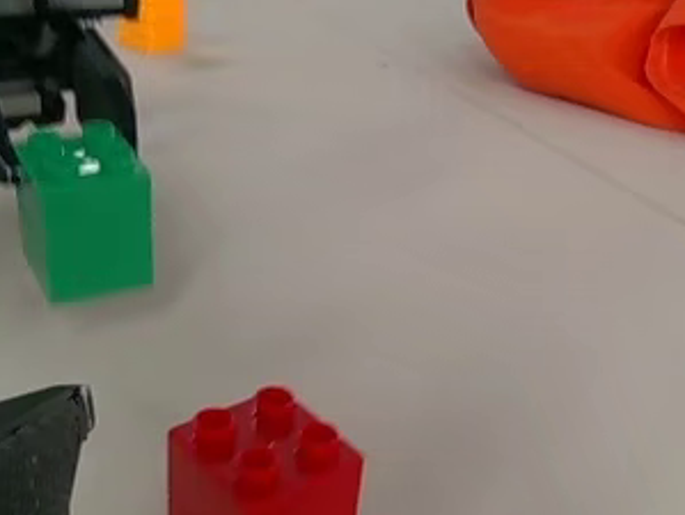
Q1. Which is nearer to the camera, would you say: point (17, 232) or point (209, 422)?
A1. Point (209, 422)

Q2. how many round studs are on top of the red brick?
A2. there are four studs on top of the red brick.

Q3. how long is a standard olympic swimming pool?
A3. 50 metres

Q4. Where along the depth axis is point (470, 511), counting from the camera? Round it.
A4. 0.23 m

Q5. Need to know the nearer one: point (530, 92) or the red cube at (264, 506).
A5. The red cube at (264, 506)

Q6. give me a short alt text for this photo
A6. colourful toy bricks on a pale surface near a dark gripper

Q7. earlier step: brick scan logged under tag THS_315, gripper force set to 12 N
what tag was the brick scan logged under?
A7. the brick scan was logged under tag THS_315.

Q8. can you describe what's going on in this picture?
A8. a few colourful toy bricks are on a pale surface, with a green one on the left next to some dark gripper-like parts and a red one at the bottom. there's a yellow-orange one further back, and something bright orange and soft-looking sits in the top right corner.

